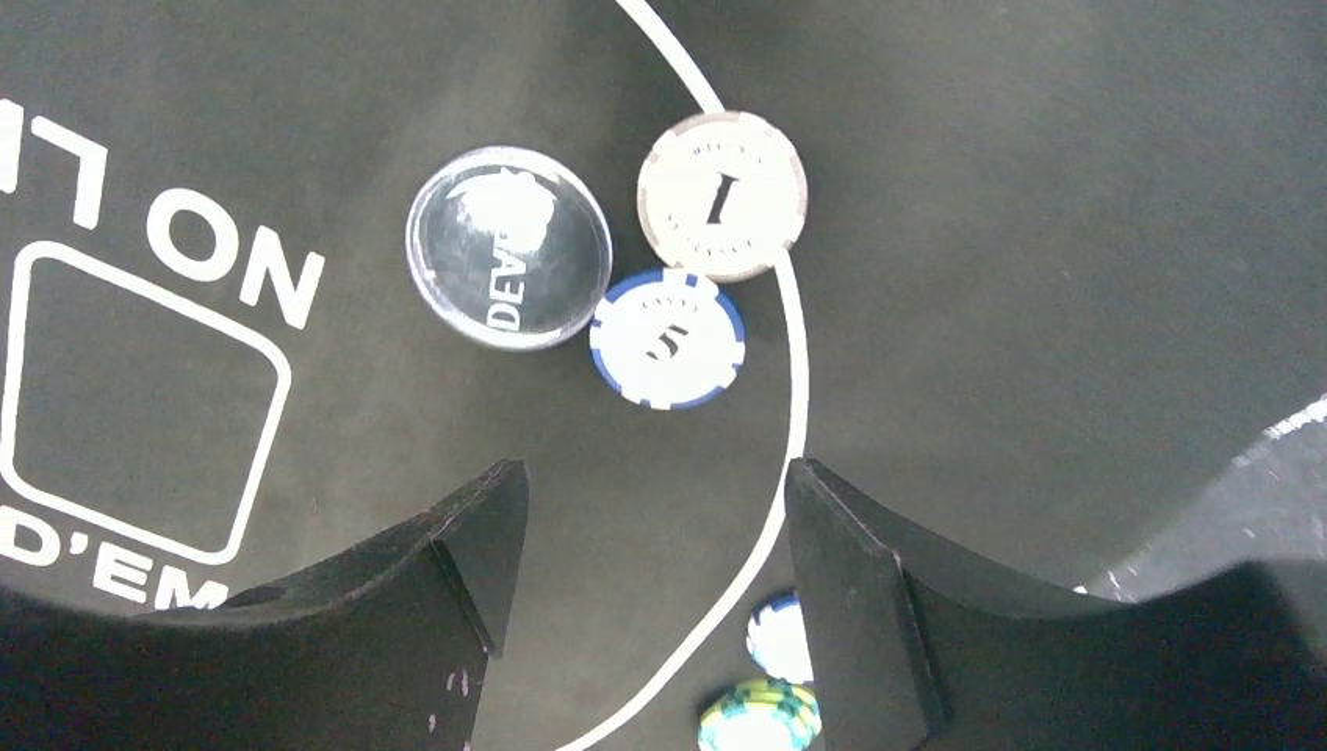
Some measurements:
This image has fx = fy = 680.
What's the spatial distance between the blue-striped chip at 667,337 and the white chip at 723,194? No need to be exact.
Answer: 4 centimetres.
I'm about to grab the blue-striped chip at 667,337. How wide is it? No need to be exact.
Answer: 4 centimetres.
